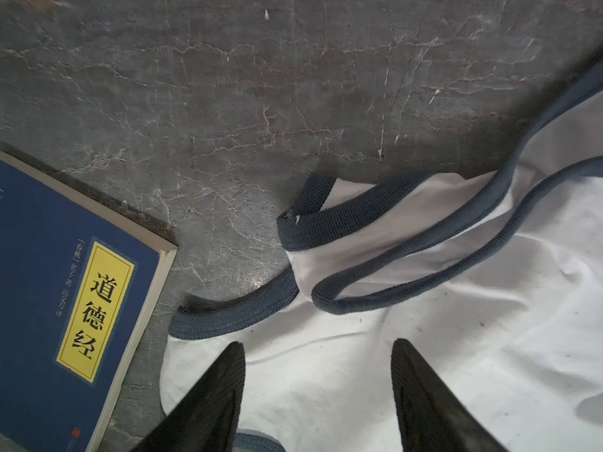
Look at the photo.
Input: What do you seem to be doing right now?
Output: Probably handling or folding a garment.
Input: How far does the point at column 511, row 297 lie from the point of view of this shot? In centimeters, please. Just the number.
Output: 13.5
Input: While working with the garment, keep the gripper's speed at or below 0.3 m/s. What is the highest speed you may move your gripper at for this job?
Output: I may move my gripper at up to 0.3 m/s.
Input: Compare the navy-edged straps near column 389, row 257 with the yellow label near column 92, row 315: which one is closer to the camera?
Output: navy-edged straps
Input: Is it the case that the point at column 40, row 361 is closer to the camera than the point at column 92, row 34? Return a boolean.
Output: False
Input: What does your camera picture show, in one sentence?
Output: My black gripper is above a crumpled white garment with navy edging, next to a blue book on a dark grey surface.
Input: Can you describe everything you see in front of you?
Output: A white garment with dark blue trim lies crumpled on a dark grey, cracked-looking surface, with my two black gripper fingers over it at the bottom of the view. On the left is a dark blue book with a yellow label bearing Chinese characters.
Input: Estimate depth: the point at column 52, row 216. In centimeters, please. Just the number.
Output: 17.3
